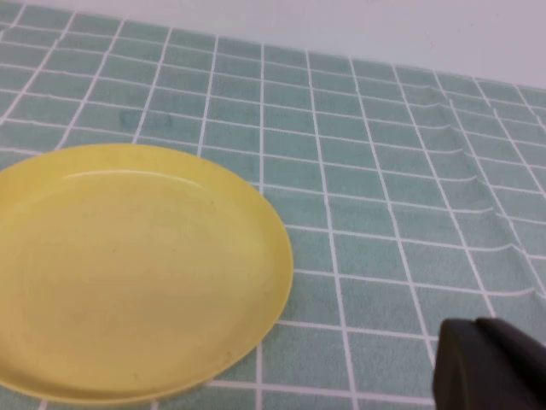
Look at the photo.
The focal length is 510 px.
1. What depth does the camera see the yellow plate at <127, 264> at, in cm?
30.0 cm
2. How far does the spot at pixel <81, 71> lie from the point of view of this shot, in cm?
43.9 cm
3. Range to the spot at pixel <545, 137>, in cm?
49.3 cm
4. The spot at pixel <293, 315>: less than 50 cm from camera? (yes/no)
yes
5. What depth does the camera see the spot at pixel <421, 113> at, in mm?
487 mm
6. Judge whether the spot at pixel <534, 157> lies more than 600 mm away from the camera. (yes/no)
no
